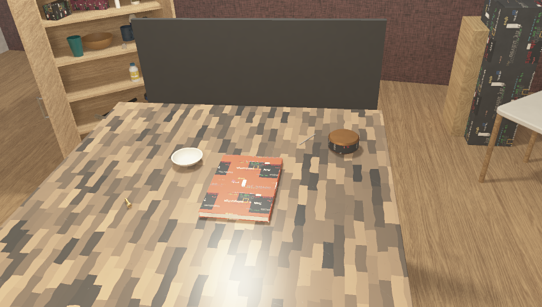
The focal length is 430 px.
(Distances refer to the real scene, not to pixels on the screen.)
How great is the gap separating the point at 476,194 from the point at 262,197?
5.735 ft

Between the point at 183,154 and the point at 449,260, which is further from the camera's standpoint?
the point at 449,260

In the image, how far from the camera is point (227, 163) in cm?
112.5

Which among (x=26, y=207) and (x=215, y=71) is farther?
(x=215, y=71)

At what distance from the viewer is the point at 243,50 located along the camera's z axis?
1573 mm

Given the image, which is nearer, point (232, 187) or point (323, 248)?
point (323, 248)

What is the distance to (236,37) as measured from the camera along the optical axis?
155.0 cm

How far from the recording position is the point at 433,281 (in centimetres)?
185.8

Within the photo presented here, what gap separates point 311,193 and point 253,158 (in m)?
0.198

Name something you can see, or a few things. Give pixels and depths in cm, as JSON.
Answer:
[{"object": "book", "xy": [243, 188], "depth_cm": 103.2}, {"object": "can", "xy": [343, 141], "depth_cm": 115.5}, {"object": "bowl", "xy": [186, 157], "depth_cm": 117.7}]

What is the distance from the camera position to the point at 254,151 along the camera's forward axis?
1196 millimetres

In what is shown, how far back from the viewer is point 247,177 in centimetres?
107.0

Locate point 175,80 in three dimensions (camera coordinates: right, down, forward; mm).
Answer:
(-372, -285, 1679)

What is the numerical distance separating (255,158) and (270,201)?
0.599ft

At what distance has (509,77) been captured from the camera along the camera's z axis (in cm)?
246.4

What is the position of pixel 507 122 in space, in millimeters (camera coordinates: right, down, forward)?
(1431, -188, 2617)

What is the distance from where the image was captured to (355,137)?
1.169m

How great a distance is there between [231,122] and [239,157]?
0.726 feet
